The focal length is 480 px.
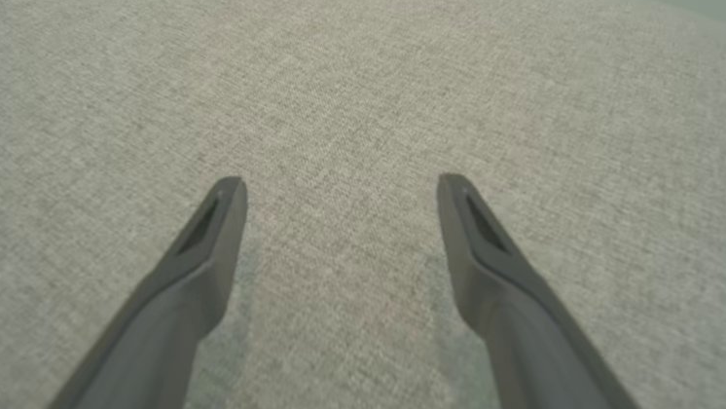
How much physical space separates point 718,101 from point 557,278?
10.9 centimetres

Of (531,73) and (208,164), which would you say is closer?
(208,164)

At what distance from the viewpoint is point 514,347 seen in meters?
0.075

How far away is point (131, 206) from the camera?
0.123m

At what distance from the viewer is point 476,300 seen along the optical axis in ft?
0.291

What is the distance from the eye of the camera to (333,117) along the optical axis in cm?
15.0

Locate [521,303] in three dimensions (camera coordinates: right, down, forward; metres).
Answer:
(0.024, 0.015, 0.079)

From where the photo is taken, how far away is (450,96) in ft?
0.534

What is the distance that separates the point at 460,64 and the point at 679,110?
0.074m

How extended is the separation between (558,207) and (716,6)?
0.453 m

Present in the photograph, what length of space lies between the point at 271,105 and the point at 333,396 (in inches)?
3.60

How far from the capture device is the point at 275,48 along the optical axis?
172 mm

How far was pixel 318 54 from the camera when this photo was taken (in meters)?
0.171

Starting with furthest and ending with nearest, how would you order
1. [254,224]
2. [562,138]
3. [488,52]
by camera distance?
[488,52], [562,138], [254,224]

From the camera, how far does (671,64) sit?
186mm

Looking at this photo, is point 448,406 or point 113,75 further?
point 113,75

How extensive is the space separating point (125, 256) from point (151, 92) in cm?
6.4

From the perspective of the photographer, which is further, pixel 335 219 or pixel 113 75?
pixel 113 75

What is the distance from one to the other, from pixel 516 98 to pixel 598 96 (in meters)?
0.029

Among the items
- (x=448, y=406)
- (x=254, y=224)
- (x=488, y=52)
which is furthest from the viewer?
(x=488, y=52)

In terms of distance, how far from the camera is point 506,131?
0.152 m

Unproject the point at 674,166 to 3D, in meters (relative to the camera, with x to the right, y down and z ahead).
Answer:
(0.092, -0.012, 0.147)

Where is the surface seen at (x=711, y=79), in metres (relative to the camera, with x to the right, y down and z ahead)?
(0.129, -0.046, 0.181)
